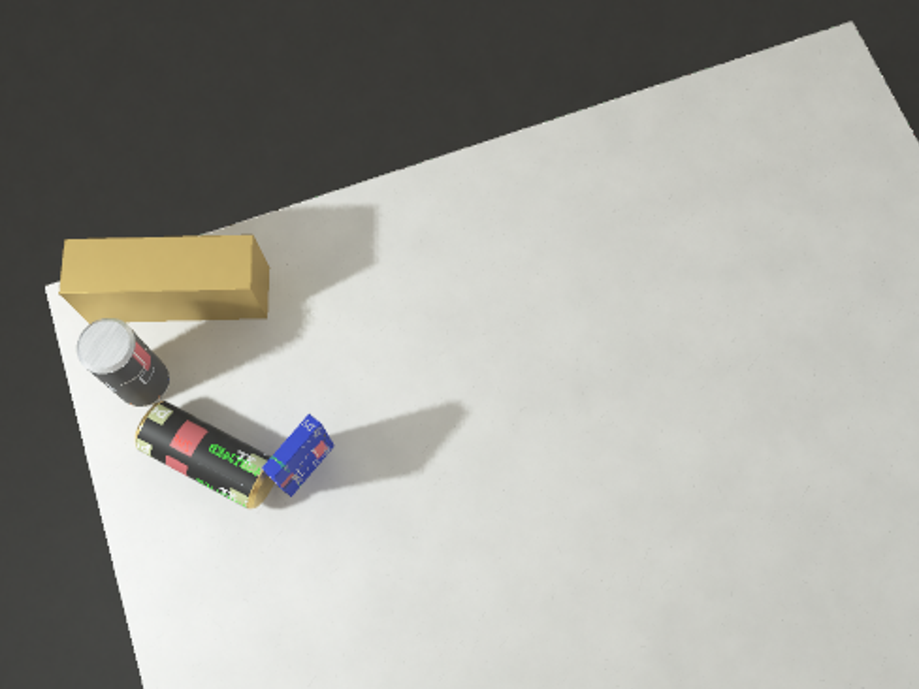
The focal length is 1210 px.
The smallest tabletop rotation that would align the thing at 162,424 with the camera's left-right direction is 28 deg.
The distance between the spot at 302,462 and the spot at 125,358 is 18.8 cm.
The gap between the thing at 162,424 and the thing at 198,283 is 9.1 cm.
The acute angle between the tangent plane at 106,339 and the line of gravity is 90 deg.
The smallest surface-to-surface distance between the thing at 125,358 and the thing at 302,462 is 15.2 cm.
